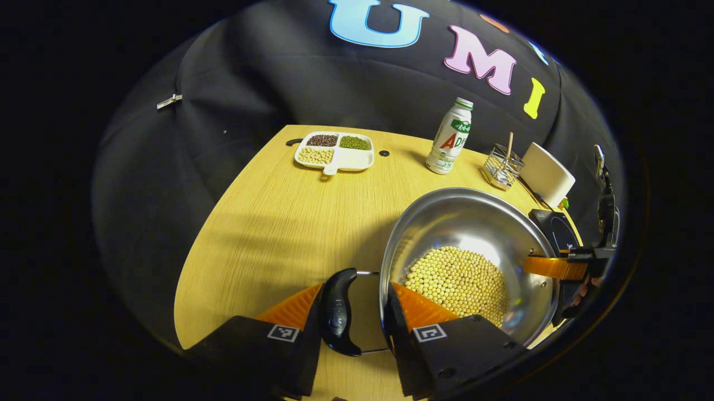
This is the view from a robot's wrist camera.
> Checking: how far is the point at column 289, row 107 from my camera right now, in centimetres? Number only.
44.2
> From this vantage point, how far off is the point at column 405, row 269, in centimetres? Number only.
18.2
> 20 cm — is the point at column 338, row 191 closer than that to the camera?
No.
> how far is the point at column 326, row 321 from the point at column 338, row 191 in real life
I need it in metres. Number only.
0.220
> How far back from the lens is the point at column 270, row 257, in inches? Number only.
7.2
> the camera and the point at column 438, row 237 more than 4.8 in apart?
Yes.
